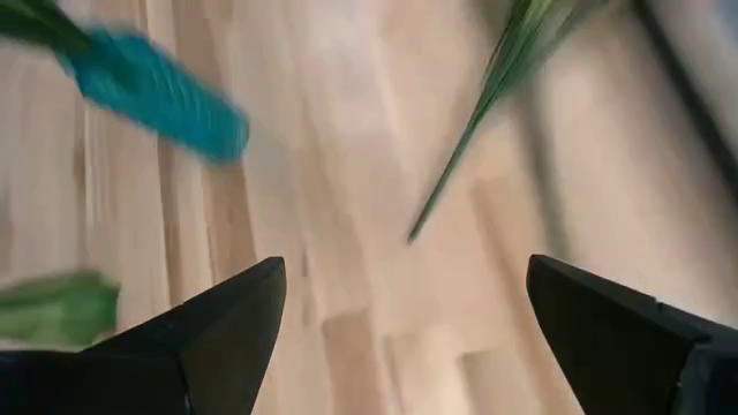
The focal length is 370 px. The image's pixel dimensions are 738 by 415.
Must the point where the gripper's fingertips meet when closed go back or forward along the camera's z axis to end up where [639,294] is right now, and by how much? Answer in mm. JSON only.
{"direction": "back", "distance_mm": 30}

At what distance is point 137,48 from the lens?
0.228 metres

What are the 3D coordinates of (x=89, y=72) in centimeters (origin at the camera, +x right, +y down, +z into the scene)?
(-16.8, -7.9, 21.7)

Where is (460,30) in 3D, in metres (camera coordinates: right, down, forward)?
(0.071, -0.148, 0.312)

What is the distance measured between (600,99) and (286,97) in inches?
10.04

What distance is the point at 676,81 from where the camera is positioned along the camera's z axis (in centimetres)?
25.9

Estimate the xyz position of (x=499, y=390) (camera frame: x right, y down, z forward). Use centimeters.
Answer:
(8.2, 12.2, 24.7)

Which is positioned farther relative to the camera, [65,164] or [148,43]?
[65,164]

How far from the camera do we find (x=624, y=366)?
70mm

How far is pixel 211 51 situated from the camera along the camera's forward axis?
374 mm

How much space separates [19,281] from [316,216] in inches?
12.48

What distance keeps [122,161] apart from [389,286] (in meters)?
0.296

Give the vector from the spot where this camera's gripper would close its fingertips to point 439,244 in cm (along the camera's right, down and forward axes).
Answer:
(3.7, 0.9, 16.8)

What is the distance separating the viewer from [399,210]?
290 mm

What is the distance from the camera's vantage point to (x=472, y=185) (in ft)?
0.921

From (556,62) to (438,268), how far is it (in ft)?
0.593

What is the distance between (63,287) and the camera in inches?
13.57

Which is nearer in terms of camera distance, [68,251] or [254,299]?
[254,299]

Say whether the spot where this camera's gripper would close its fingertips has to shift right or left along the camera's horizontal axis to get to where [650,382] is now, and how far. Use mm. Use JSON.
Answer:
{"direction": "right", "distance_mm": 37}

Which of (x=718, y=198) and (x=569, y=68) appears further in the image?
(x=569, y=68)

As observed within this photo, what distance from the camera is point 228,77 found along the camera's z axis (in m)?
0.361

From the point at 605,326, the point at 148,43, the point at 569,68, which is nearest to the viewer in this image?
the point at 605,326

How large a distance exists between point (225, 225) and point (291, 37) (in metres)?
0.186

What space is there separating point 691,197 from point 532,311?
128mm

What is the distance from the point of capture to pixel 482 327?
25.8 centimetres

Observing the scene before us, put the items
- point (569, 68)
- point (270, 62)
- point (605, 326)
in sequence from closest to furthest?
1. point (605, 326)
2. point (569, 68)
3. point (270, 62)

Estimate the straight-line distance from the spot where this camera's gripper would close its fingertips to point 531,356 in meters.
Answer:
0.184
